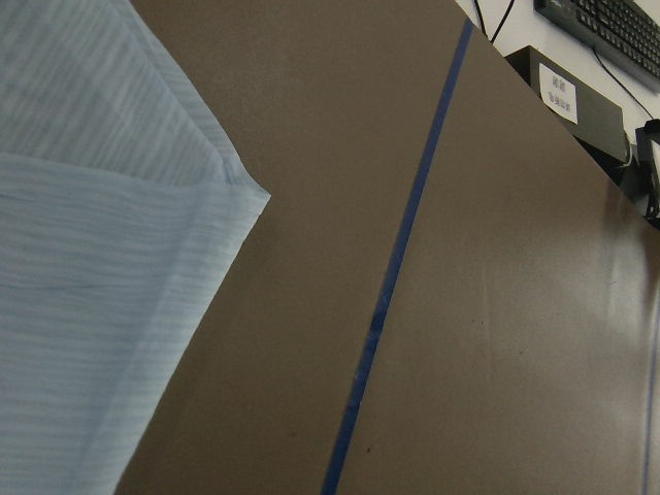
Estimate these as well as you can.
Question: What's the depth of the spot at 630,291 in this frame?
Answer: 520 millimeters

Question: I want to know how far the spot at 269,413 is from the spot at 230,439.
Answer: 24 millimeters

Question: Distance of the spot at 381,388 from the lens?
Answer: 298 millimeters

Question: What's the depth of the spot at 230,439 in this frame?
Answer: 237 millimeters

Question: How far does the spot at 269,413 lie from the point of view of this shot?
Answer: 252 millimeters

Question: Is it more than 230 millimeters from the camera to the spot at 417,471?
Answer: yes

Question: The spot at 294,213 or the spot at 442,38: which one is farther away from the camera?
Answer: the spot at 442,38

